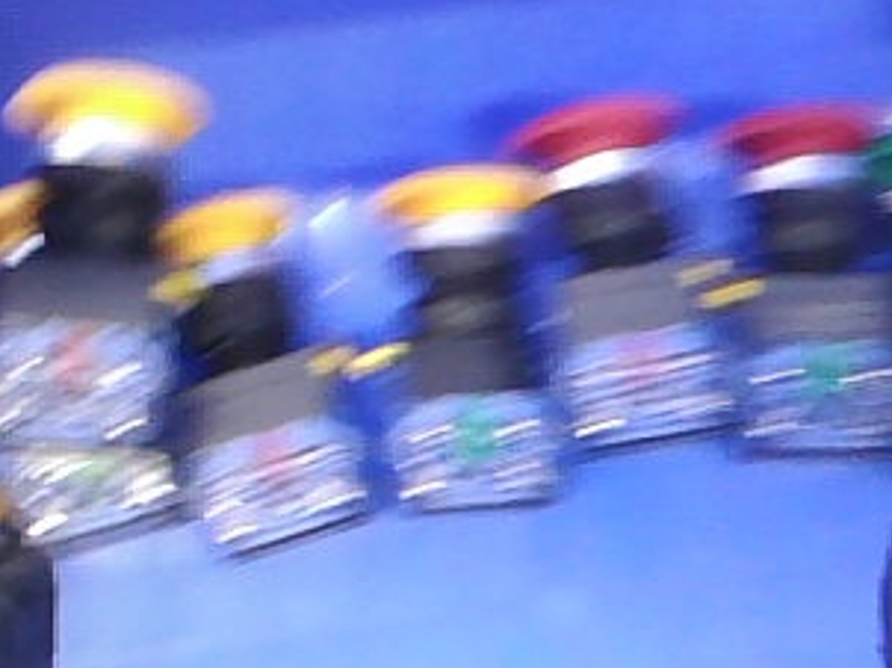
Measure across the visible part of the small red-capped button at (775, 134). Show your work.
Actual span ~ 3.1 cm
Opposite edges: (725, 142), (868, 122)
Span in the image = sqrt((868 - 725)**2 + (142 - 122)**2) = 144 px
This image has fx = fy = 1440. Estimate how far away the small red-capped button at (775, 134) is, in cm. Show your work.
Depth = focal length * actual span / span in the image = 1440 * 3.1 / 144 = 31.0 cm
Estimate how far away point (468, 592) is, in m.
0.326
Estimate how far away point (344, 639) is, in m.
0.323
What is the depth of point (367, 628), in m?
0.324
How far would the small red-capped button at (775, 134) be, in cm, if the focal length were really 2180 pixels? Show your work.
Depth = focal length * actual span / span in the image = 2180 * 3.1 / 144 = 46.9 cm
